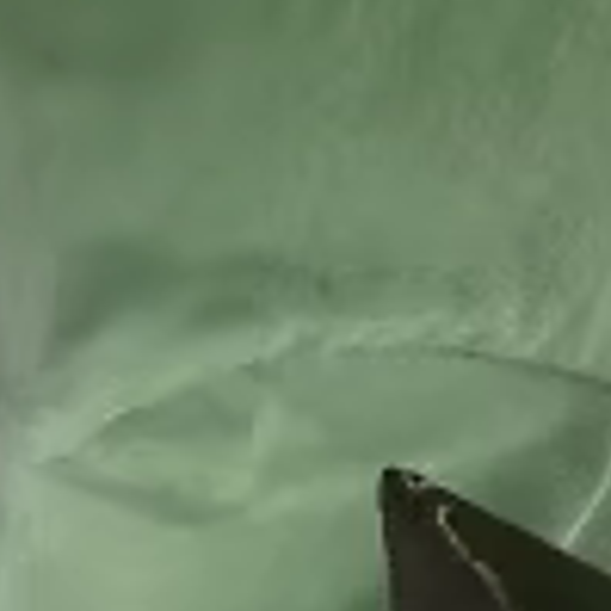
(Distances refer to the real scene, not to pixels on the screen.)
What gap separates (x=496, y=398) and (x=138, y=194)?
4.08 inches

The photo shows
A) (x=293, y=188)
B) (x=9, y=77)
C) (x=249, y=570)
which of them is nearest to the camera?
(x=9, y=77)

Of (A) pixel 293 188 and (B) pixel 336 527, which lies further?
(B) pixel 336 527

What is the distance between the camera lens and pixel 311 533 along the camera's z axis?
0.266 meters

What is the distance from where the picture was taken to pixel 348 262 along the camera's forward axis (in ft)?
0.749

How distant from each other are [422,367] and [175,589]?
56 mm

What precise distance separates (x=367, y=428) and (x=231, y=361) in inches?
1.70

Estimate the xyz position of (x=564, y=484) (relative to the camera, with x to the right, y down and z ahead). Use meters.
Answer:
(0.051, 0.035, 0.303)

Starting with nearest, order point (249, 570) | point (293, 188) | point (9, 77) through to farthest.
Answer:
point (9, 77) < point (293, 188) < point (249, 570)

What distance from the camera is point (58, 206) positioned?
188mm

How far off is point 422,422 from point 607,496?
3.04 inches

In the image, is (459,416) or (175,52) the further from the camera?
(459,416)

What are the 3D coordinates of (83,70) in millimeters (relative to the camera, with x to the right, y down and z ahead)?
(-27, -29, 179)

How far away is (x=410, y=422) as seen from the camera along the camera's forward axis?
10.38 inches

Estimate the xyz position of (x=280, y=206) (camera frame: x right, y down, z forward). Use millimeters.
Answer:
(-4, -14, 213)

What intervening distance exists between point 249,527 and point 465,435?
0.155 ft

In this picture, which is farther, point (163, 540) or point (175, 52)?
point (163, 540)

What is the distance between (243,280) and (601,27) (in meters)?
0.071

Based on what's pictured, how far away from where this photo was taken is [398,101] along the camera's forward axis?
218 millimetres

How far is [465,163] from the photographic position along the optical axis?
23.5cm

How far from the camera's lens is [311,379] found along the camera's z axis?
24.0cm

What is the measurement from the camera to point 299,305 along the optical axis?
0.225 metres

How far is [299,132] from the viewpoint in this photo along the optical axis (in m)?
0.209
